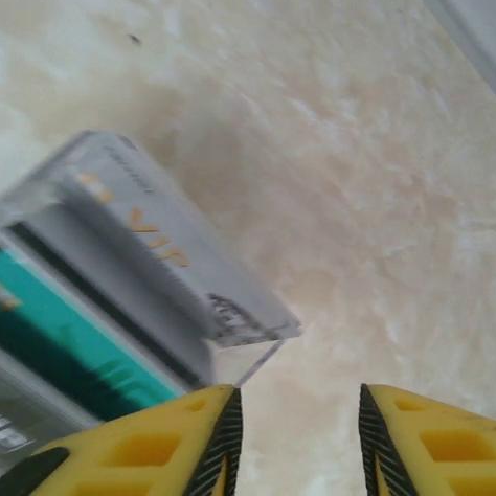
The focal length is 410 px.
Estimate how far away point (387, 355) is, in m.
0.28
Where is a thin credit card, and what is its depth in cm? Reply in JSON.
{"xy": [116, 187], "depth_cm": 12.5}
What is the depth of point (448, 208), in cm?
30.6
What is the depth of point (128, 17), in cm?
19.1
